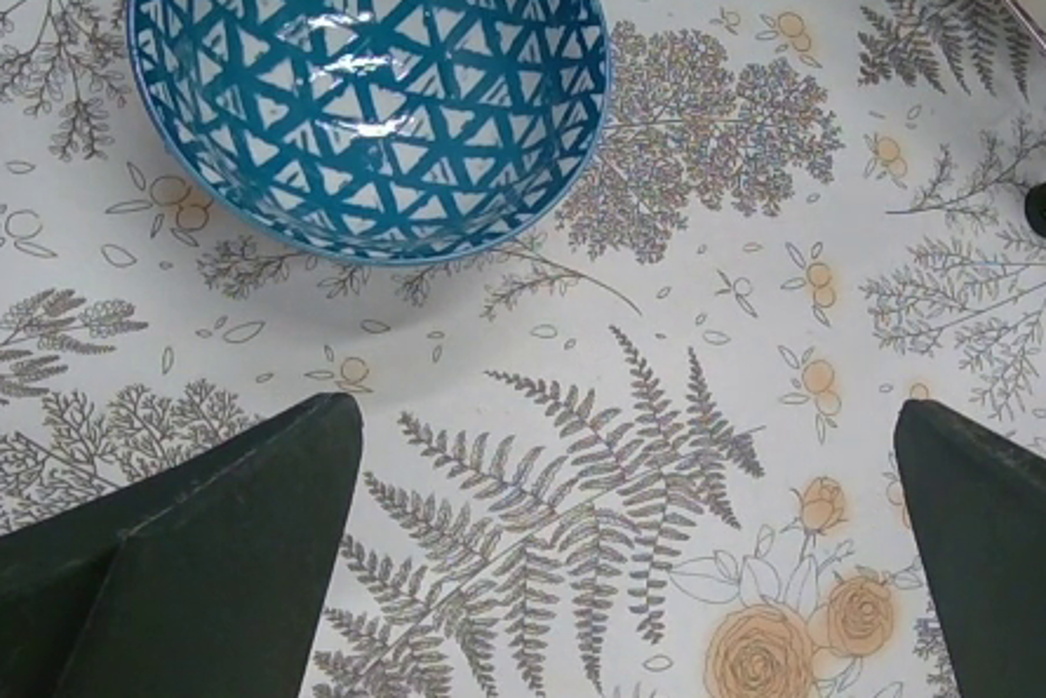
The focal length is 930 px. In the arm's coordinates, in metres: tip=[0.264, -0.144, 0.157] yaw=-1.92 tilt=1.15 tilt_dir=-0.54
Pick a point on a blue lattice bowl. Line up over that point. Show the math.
Blue lattice bowl: at (367, 34)
Spot straight below the gripper: (455, 467)
Error right in the image ≈ -0.036 m
Error up in the image ≈ 0.125 m
Image right, in the arm's axes = (cos(yaw), sin(yaw)) = (cos(-1.92), sin(-1.92)) = (-0.342, -0.940)
Image up, in the arm's axes = (-sin(yaw), cos(yaw)) = (0.940, -0.342)
Move = error right × image right + error up × image up = -0.036 × (-0.342, -0.940) + 0.125 × (0.940, -0.342) = (0.130, -0.009) m
Goal = tip + move = (0.264, -0.144) + (0.130, -0.009) = (0.394, -0.153) m
Distance to move = √(0.130² + (-0.009)²) = 0.130 m
Lined up to begin with (within 0.02 m)? 0.130 ≥ 0.02, so no
